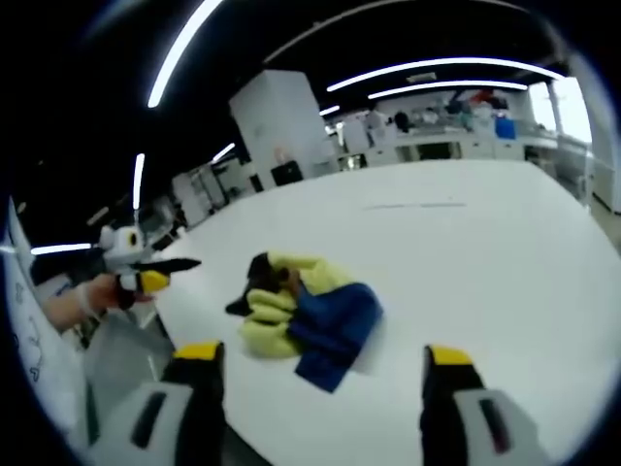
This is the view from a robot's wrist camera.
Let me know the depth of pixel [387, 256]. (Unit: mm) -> 345 millimetres
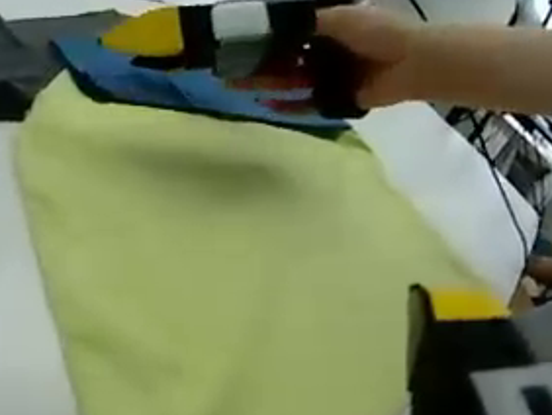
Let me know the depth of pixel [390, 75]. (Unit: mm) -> 278 millimetres
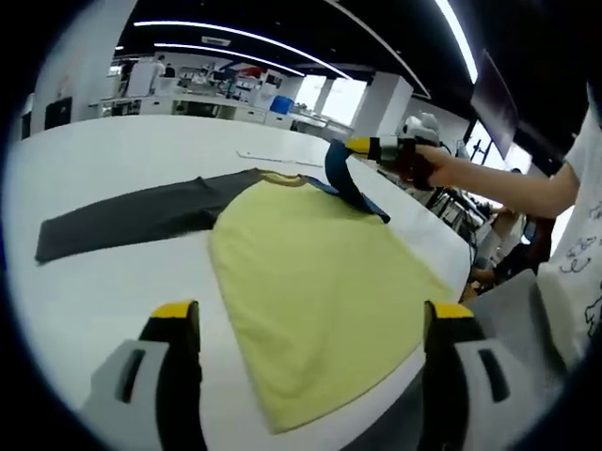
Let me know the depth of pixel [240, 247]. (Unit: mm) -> 229 millimetres
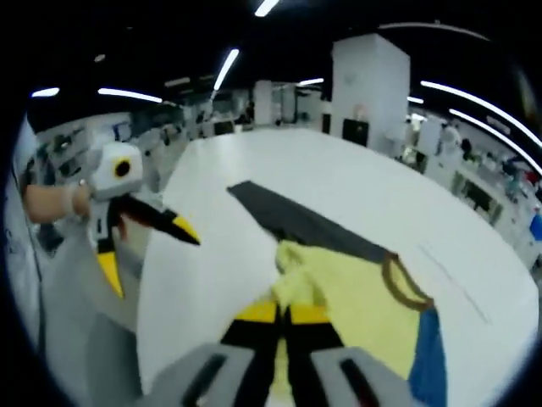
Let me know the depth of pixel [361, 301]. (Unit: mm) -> 228 millimetres
